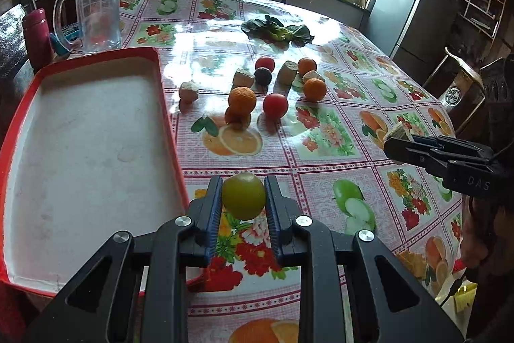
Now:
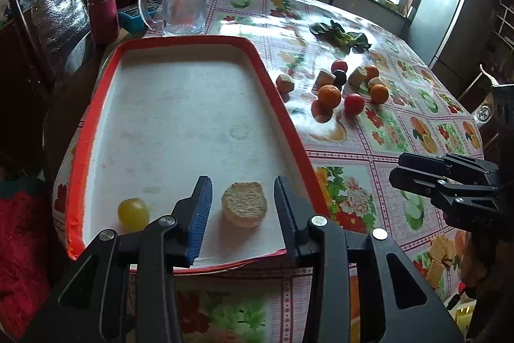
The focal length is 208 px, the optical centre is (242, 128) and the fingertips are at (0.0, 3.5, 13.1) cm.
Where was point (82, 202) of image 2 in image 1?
[2, 227]
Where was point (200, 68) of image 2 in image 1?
[106, 86]
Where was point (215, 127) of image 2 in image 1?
[105, 150]
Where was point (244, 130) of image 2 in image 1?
[131, 152]
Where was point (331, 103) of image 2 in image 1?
[244, 108]
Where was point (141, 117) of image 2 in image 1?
[46, 145]
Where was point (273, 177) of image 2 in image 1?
[154, 203]
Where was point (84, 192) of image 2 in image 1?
[3, 218]
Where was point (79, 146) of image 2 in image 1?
out of view
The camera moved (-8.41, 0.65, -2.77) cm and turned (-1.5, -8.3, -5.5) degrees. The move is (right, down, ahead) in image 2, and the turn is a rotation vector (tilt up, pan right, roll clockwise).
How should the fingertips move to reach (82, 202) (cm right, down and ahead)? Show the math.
In image 1: (2, 227)
Lens distortion: too large to triangulate
Depth by eye: about 12.9 cm
Right of the camera: about -13.5 cm
Down from the camera: about 6.3 cm
From the fingertips = (right, down, depth) - fingertips = (-13.5, 6.3, 12.9) - (0.0, 3.5, 13.1) = (-13.5, 2.8, -0.2) cm
Between the fingers? no
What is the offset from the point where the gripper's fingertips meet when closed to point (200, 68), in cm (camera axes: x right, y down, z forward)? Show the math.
In image 1: (106, 86)
Lens distortion: too large to triangulate
Depth by eye: about 28.7 cm
Right of the camera: about -6.0 cm
Down from the camera: about -8.6 cm
From the fingertips = (right, down, depth) - fingertips = (-6.0, -8.6, 28.7) - (0.0, 3.5, 13.1) = (-6.0, -12.1, 15.6) cm
Between the fingers? no
